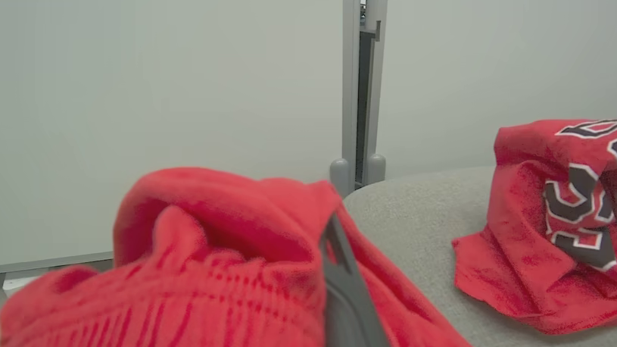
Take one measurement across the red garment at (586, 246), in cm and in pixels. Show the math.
Real span ≈ 14.0 cm
Edges: (576, 120), (593, 326)
Span in pixels = √((593 - 576)² + (326 - 120)²) = 207 px
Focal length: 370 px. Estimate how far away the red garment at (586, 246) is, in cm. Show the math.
Distance = focal length × real span / span in pixels = 370 × 14.0 / 207 = 25.0 cm
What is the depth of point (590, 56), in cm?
71.1
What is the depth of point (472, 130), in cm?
77.4
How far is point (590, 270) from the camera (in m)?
0.256
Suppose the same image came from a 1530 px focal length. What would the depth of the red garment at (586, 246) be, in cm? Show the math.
Distance = focal length × real span / span in pixels = 1530 × 14.0 / 207 = 103.5 cm
